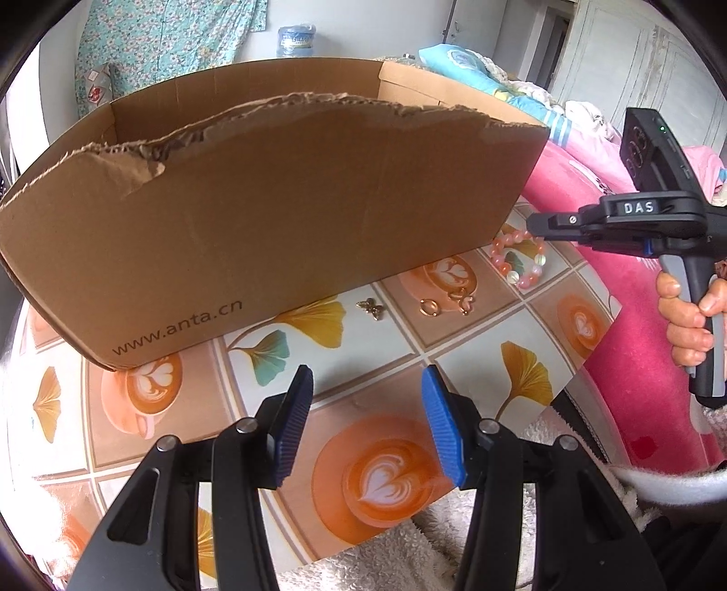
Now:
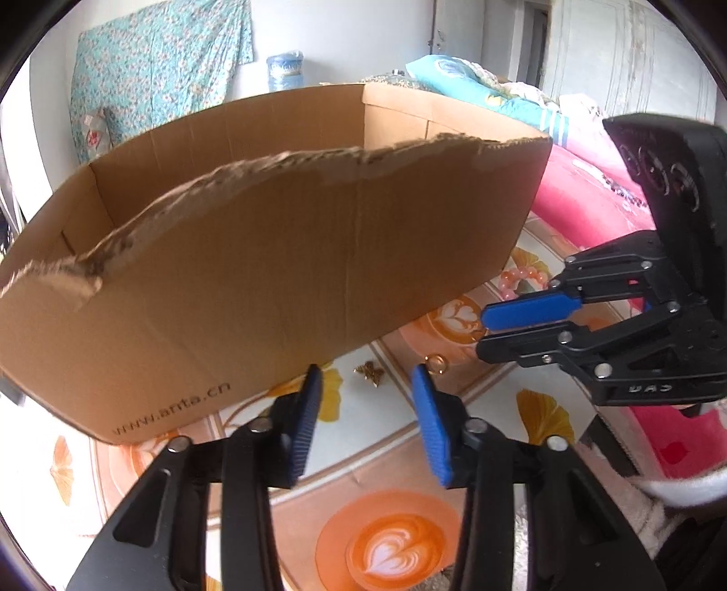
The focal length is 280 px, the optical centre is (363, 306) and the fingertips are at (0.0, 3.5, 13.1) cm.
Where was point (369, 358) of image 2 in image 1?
[371, 296]
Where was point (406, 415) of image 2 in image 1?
[402, 348]
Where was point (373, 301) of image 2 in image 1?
[383, 240]
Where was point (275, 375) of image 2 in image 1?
[287, 299]
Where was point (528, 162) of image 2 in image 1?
[526, 144]
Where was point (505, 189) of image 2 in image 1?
[503, 163]
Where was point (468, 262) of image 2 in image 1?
[465, 223]
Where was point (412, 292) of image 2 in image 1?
[415, 239]
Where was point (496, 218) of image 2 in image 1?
[493, 187]
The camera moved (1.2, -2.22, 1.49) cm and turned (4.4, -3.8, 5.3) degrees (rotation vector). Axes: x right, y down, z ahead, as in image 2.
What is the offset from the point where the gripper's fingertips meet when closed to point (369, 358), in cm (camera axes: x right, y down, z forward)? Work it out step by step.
Same point in image 1: (371, 296)
Lens distortion: small
Without the rotation = (371, 296) rotated by (-4.4, 3.8, -5.3) degrees = (390, 316)
Parallax in y = 316 - 358 = -42 px
Pixels from centre = 316 - 306 = 10 px
Depth = (focal length * move down - pixels from centre * move ahead) / parallax = (280 * (-2.22) - 10 * 1.49) / (-42) = (-621.6 - 14.9) / (-42) = -636.5 / (-42) = 15.2 cm
Right of the camera = (x - centre x) * depth / focal length = (369 - 363) * 15.2 / 280 = 0.3 cm
Down from the camera = (y - centre y) * depth / focal length = (358 - 306) * 15.2 / 280 = 2.8 cm
Offset = (right, down, depth) - fingertips = (0.3, 2.8, 15.2) - (0.0, 3.5, 13.1) = (0.3, -0.7, 2.1) cm
Between the fingers? no
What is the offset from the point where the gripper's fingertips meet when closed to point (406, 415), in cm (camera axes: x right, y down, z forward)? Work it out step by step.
Same point in image 1: (402, 348)
Lens distortion: too large to triangulate
Depth ≈ 12.9 cm
Right of the camera ≈ 2.1 cm
Down from the camera ≈ 5.4 cm
Offset = (right, down, depth) - fingertips = (2.1, 5.4, 12.9) - (0.0, 3.5, 13.1) = (2.1, 1.9, -0.2) cm
Between the fingers? maybe
